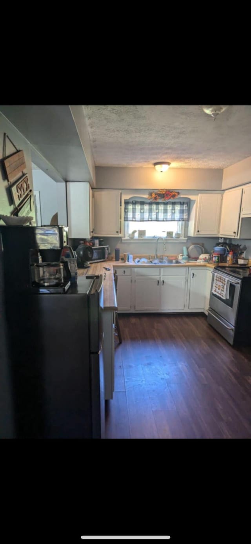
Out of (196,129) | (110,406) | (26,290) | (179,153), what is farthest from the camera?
(179,153)

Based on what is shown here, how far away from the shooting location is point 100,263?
3707 millimetres

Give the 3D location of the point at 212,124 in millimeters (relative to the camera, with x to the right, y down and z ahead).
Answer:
(816, -1384, 2068)

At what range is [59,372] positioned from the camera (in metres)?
1.23

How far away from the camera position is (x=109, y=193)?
11.9ft

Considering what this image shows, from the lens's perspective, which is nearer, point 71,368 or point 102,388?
point 71,368

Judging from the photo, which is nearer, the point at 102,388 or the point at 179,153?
the point at 102,388

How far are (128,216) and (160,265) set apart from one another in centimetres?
115

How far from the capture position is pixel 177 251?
13.8 ft

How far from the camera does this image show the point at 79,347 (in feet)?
4.00

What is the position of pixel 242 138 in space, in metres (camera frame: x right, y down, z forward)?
(1.27, -1.46, 2.41)

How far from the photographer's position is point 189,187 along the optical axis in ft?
12.3

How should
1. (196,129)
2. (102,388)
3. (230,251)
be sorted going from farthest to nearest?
(230,251), (196,129), (102,388)

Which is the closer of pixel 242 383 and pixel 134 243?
pixel 242 383

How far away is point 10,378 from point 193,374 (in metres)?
1.78

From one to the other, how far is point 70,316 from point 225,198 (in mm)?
3525

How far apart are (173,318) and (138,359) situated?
1.32 metres

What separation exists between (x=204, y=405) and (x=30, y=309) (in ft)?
5.42

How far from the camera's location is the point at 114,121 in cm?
200

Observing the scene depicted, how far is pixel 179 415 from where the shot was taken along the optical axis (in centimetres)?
176

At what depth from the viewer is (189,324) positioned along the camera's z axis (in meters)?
3.42

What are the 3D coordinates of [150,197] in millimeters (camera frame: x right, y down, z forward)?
(424, -1293, 3828)

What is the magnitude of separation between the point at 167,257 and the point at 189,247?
45 centimetres
